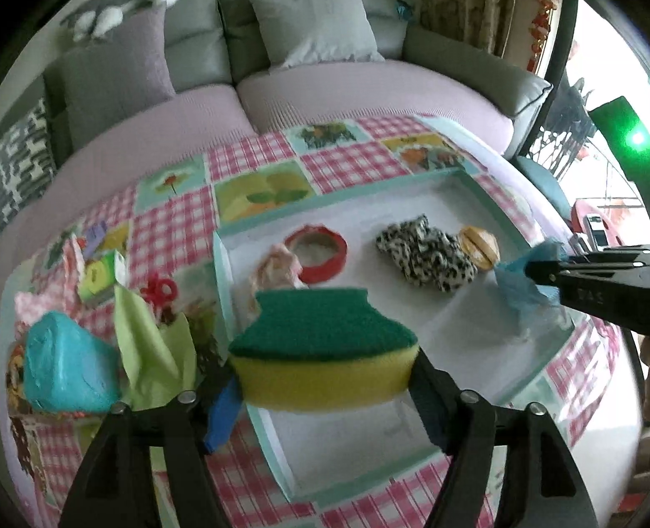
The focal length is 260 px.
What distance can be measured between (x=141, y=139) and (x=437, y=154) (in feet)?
1.996

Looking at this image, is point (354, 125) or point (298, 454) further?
point (354, 125)

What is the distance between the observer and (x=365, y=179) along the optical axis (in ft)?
0.990

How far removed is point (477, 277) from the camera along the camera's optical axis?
21.9 centimetres

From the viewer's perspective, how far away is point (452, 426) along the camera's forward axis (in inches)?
2.38

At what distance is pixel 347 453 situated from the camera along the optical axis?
5.74 inches

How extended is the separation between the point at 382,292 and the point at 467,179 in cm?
18.7

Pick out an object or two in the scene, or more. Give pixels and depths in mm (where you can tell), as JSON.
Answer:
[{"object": "pink cloth", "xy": [277, 265], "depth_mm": 197}, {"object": "teal block", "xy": [65, 368]}, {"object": "red scrunchie", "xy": [160, 289], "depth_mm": 202}, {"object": "light green cloth", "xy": [152, 347], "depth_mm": 165}]

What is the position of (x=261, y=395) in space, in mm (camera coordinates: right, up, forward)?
(-25, -51, 88)

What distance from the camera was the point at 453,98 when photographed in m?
0.531

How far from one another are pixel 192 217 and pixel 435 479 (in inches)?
14.04

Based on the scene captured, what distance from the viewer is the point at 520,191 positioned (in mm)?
296

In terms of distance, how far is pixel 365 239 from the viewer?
0.802 ft

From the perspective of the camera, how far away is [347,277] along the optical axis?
22.2 centimetres

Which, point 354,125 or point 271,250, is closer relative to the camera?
point 271,250

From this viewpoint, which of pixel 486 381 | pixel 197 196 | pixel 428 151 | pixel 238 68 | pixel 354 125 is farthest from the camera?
pixel 238 68

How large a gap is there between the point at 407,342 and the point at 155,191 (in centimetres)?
37.8

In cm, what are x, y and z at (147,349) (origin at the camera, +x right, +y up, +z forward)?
(-14.7, -6.8, 16.4)
